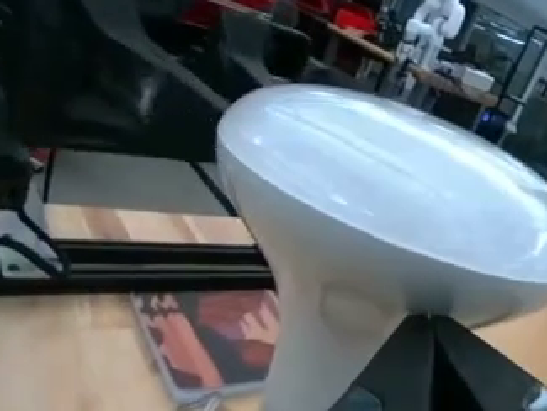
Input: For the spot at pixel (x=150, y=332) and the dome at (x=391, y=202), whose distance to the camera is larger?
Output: the spot at pixel (x=150, y=332)
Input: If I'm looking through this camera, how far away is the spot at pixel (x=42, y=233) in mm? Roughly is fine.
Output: 570 mm
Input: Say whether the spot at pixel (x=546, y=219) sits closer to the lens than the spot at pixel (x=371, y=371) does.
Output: no
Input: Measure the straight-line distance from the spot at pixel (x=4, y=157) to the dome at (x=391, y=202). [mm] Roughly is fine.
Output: 441 mm
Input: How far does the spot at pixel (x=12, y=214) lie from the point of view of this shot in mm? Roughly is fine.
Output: 568 mm
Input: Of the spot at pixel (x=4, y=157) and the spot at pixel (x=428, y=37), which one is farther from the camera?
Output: the spot at pixel (x=428, y=37)
